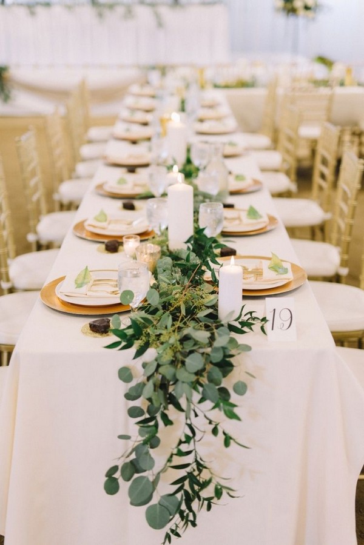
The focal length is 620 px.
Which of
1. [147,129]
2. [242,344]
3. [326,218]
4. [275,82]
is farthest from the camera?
[275,82]

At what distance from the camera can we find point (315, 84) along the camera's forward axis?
19.5 feet

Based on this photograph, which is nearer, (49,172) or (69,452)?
(69,452)

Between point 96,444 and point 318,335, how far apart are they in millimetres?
576

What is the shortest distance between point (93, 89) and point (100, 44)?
61 centimetres

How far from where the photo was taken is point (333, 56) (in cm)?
862

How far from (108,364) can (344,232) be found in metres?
1.45

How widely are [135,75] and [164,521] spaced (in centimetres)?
790

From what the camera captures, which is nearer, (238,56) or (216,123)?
(216,123)

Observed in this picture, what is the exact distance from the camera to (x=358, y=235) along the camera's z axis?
4.16 meters

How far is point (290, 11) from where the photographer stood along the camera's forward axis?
693 centimetres

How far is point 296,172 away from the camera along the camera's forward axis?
19.4 ft

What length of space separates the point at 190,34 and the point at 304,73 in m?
2.26

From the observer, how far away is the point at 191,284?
4.99 ft

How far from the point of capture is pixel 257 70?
652 cm

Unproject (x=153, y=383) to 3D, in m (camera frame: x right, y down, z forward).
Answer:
(-0.06, 0.22, 1.25)

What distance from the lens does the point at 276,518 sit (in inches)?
57.9

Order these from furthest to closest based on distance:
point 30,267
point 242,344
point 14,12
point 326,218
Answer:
1. point 14,12
2. point 326,218
3. point 30,267
4. point 242,344

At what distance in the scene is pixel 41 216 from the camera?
126 inches

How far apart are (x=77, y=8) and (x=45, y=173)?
3650 millimetres

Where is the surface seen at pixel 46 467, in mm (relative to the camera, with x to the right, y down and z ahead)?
(-314, 453, 1440)

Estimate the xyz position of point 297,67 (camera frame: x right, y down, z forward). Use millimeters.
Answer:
(1406, -2498, 7562)

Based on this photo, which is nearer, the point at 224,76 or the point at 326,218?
the point at 326,218
